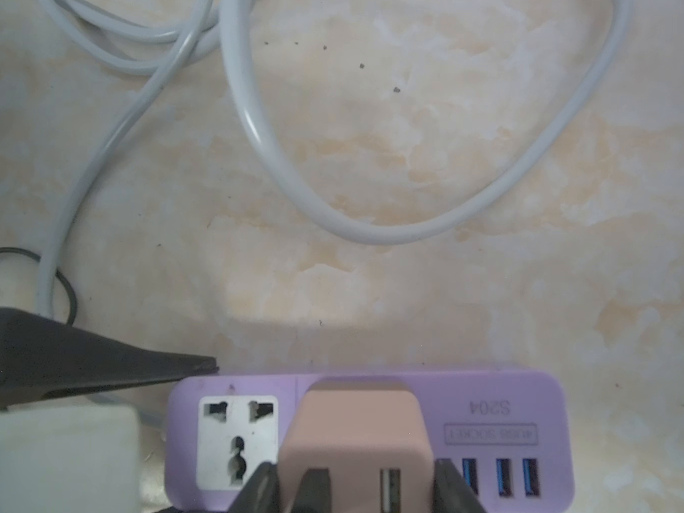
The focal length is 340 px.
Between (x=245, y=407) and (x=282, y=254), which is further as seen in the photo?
(x=282, y=254)

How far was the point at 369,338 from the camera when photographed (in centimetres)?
16.1

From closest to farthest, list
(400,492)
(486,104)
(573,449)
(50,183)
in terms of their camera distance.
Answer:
1. (400,492)
2. (573,449)
3. (486,104)
4. (50,183)

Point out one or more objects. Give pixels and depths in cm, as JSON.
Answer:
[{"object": "power strip", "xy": [504, 423], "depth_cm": 11.3}]

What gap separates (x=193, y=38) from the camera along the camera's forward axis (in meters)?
0.184

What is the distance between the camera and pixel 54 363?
0.340 ft

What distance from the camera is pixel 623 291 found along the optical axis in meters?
0.148

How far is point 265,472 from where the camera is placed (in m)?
0.085

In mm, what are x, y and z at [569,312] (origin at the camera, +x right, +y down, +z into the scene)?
(105, 24, 150)

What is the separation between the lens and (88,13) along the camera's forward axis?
200mm

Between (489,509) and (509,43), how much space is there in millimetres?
193

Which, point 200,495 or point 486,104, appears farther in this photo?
point 486,104

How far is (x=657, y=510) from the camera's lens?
0.443 feet

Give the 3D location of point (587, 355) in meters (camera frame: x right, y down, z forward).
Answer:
(0.111, 0.042, 0.147)

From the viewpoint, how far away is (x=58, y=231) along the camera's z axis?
0.187 m

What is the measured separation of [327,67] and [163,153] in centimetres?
9.9

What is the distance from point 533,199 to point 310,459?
145mm
